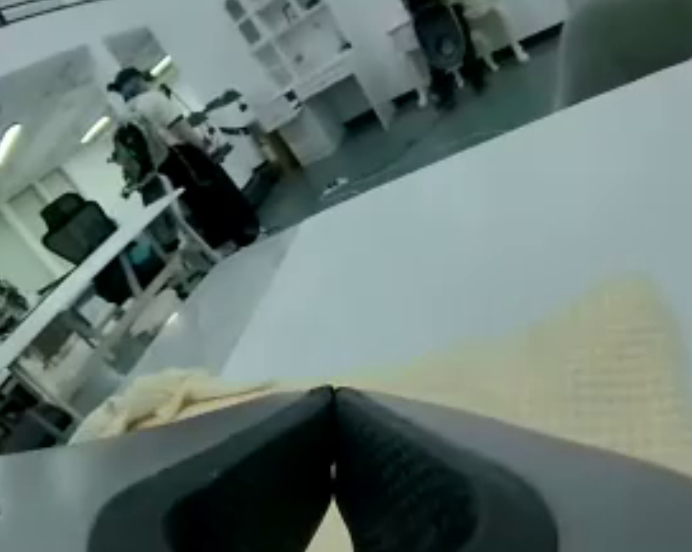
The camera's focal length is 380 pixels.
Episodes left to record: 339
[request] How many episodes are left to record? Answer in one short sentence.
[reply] There are 339 episodes left to record.
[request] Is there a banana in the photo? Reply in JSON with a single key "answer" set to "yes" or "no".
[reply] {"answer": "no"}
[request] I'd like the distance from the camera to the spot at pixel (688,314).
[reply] 0.17 meters
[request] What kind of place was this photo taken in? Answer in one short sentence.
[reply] It was taken in an indoor workspace with desks, shelves and office chairs.
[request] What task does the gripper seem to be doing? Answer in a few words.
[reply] Handling a cloth
